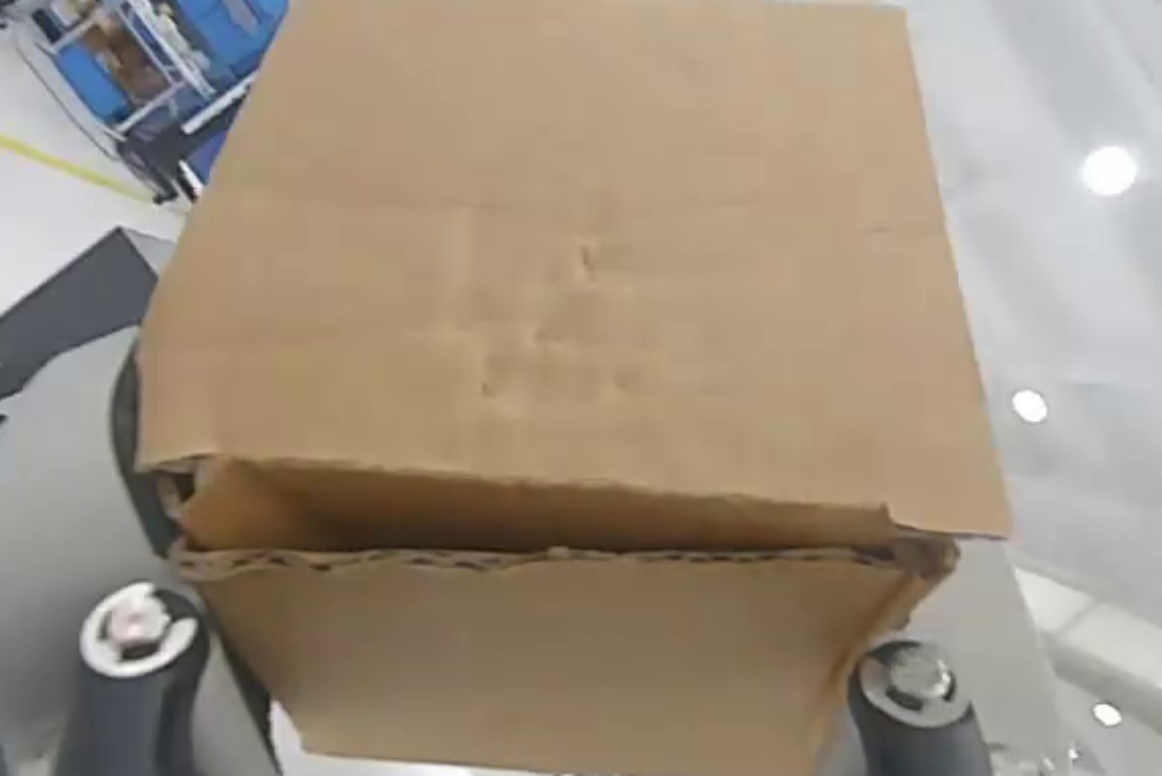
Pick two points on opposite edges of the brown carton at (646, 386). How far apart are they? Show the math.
Actual size ≈ 7.8 cm
Edge pixels: (139, 358), (984, 405)
Apparent size = sqrt((984 - 139)^2 + (405 - 358)^2) = 846 px
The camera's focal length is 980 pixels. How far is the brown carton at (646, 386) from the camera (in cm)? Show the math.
Depth = focal length * actual size / apparent size = 980 * 7.8 / 846 = 9.0 cm
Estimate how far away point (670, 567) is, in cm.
8.5
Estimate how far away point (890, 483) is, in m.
0.083
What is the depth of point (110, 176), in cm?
596.8
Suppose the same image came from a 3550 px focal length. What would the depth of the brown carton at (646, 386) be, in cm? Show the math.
Depth = focal length * actual size / apparent size = 3550 * 7.8 / 846 = 32.7 cm
